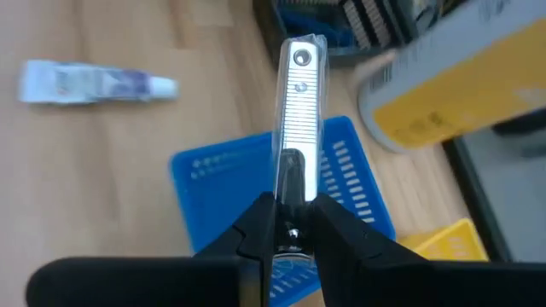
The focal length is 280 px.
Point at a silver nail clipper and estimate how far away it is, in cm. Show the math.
Pixel: (302, 71)
Endpoints: (291, 252), (304, 37)
Apparent span = sqrt((304 - 291)**2 + (252 - 37)**2) = 215 px
Physical span ~ 8.6 cm
Depth = focal length * physical span / apparent span = 280 * 8.6 / 215 = 11.2 cm
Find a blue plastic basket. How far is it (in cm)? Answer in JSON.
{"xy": [228, 165], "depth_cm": 22.5}
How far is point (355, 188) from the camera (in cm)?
24.5
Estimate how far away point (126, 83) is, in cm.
20.7
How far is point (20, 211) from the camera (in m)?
0.177
